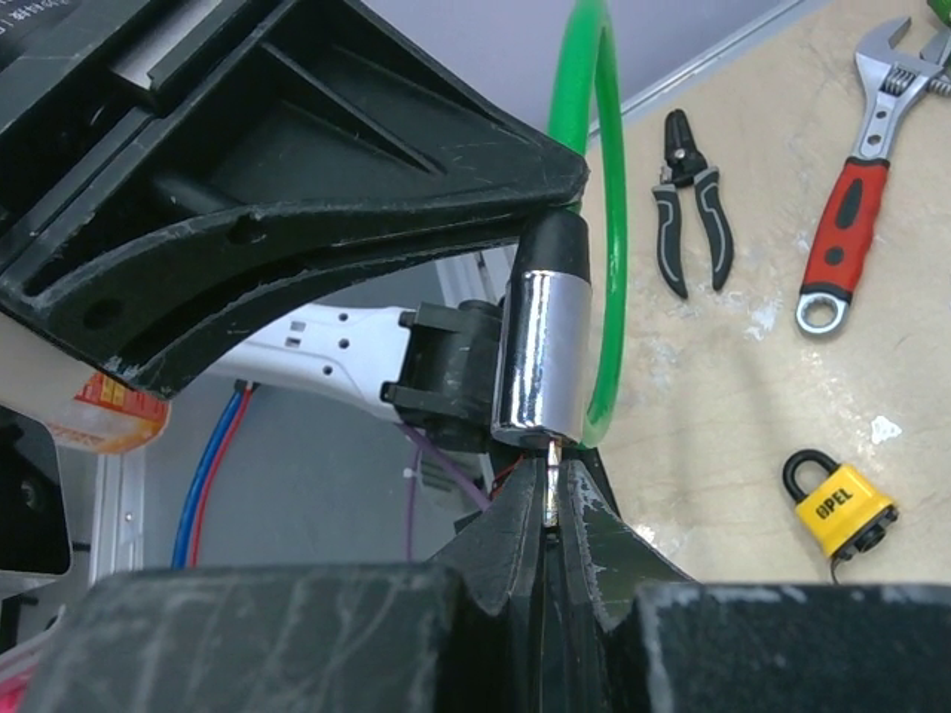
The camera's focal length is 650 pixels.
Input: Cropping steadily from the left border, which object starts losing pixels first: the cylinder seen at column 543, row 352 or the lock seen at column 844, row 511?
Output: The cylinder.
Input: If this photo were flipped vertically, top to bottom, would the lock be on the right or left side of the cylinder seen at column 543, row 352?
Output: Right.
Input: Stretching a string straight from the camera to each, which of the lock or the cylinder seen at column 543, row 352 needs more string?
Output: The lock.
